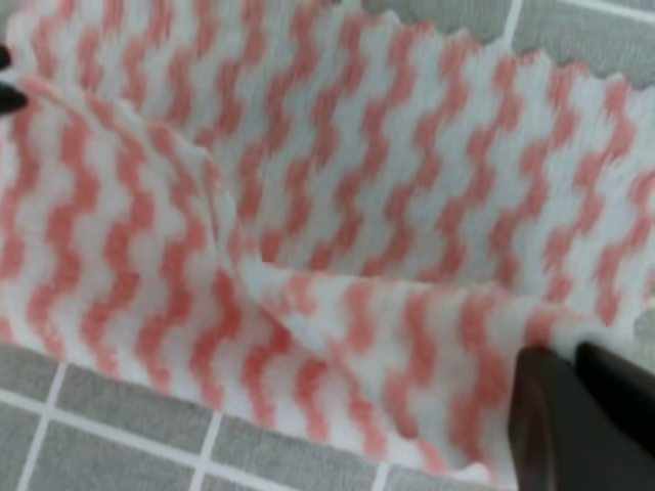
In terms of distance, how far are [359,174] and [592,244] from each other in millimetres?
68

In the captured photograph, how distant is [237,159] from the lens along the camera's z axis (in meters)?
0.19

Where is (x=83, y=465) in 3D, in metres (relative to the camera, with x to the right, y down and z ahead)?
(-0.067, 0.058, 0.181)

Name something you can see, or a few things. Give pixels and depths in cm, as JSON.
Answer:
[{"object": "towel", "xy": [308, 205], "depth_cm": 18.3}]

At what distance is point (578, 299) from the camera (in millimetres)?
175

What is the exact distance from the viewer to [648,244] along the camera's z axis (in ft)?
0.58

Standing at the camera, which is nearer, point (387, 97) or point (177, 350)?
point (177, 350)

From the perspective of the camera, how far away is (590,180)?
0.585 ft

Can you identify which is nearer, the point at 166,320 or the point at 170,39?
the point at 166,320

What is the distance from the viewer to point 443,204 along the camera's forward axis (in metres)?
0.18

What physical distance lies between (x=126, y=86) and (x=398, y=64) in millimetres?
81

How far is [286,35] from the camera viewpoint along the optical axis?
0.19 m

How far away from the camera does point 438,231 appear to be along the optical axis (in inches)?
7.08

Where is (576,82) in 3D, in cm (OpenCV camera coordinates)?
(7.6, -5.3, 18.3)

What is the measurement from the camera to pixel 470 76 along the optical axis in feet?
0.61

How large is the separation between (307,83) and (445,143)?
0.04 m

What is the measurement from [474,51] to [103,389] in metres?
0.15
